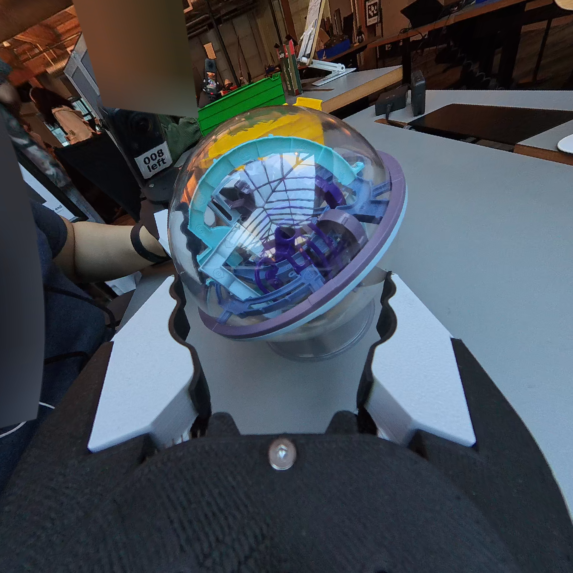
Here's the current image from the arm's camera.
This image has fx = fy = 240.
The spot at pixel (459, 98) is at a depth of 51 centimeters.
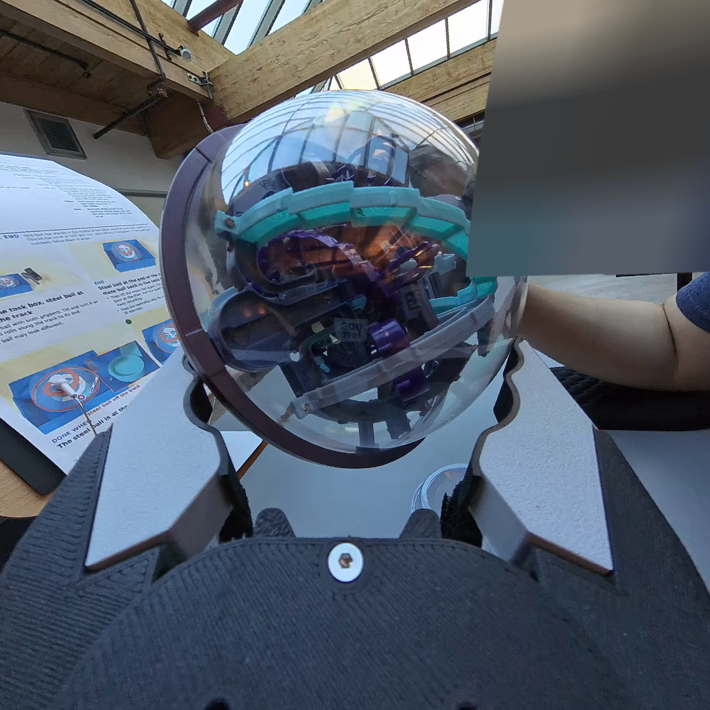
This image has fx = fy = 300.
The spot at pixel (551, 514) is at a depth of 6 centimeters.
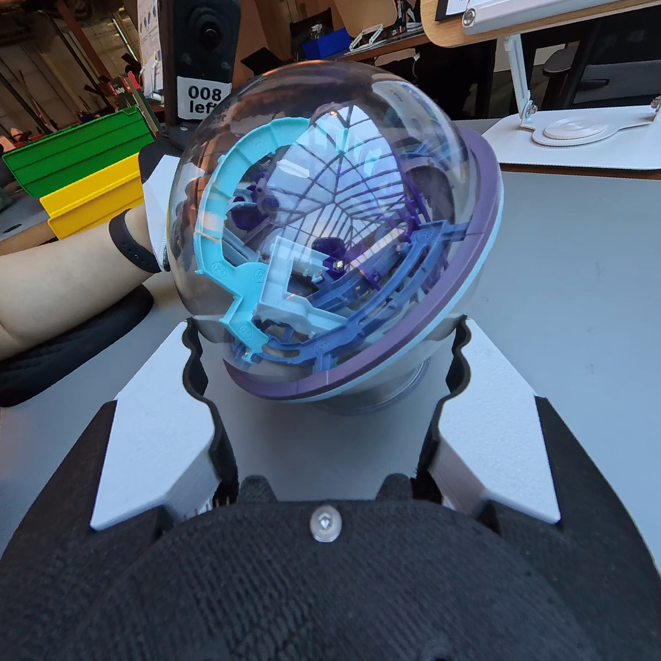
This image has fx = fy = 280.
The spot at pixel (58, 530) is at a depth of 5 centimeters.
